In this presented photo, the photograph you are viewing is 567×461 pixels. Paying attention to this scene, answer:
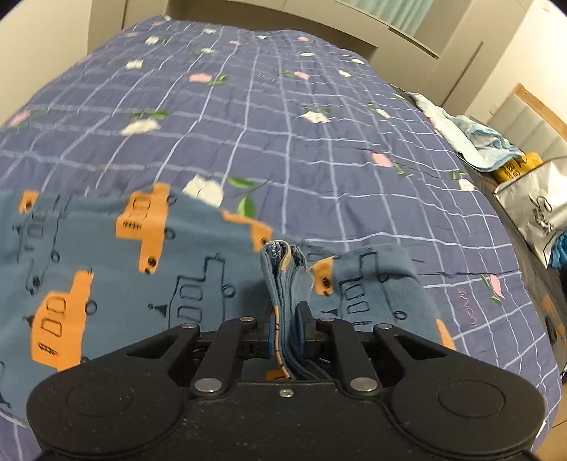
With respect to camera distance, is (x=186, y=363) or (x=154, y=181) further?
(x=154, y=181)

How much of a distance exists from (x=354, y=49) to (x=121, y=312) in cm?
189.3

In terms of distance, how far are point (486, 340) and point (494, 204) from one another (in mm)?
639

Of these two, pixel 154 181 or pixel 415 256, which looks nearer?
pixel 154 181

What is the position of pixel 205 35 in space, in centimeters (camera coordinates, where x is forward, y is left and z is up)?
(62.3, 26.2, 66.5)

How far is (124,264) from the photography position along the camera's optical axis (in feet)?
0.545

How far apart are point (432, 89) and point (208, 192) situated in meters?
2.050

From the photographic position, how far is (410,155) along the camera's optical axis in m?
0.451

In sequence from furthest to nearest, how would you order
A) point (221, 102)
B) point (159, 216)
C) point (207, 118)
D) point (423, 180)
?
point (423, 180)
point (221, 102)
point (207, 118)
point (159, 216)

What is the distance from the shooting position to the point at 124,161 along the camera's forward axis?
0.748 ft

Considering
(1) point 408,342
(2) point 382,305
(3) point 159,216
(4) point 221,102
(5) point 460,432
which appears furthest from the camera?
(4) point 221,102

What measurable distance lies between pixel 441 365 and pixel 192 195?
226 millimetres

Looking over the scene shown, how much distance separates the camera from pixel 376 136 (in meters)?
0.431

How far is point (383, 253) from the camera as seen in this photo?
0.194m

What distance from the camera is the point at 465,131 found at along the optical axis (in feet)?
2.953

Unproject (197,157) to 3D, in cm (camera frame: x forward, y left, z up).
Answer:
(26.2, 9.6, 9.2)

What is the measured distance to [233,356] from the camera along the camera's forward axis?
77 millimetres

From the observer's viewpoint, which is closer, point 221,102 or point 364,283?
point 364,283

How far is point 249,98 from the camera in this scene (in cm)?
39.3

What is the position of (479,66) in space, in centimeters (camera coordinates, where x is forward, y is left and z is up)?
(128.9, -147.8, 137.5)

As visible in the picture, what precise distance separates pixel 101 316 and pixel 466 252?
43.2 centimetres

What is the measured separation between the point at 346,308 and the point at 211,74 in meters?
0.477

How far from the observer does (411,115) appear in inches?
23.78
